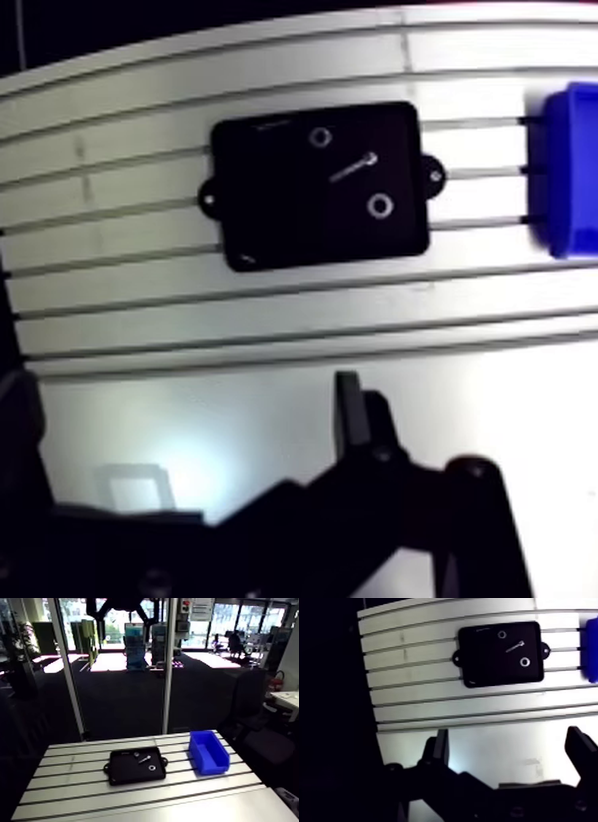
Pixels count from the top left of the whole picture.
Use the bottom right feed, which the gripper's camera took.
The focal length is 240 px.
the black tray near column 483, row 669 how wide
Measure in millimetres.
149 mm, roughly.
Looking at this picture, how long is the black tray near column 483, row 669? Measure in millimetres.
My estimate is 246 mm.
